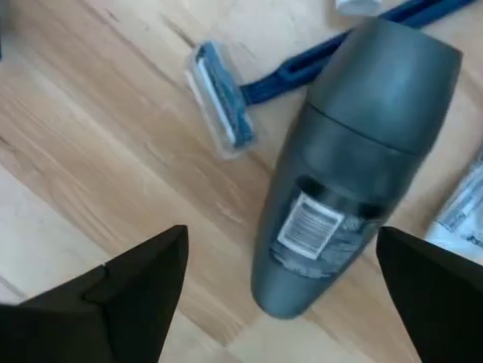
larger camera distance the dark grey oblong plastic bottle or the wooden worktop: The wooden worktop
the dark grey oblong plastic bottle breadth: 4.3 cm
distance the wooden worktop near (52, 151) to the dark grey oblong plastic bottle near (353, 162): 12.4 cm
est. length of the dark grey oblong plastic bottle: 11.1 cm
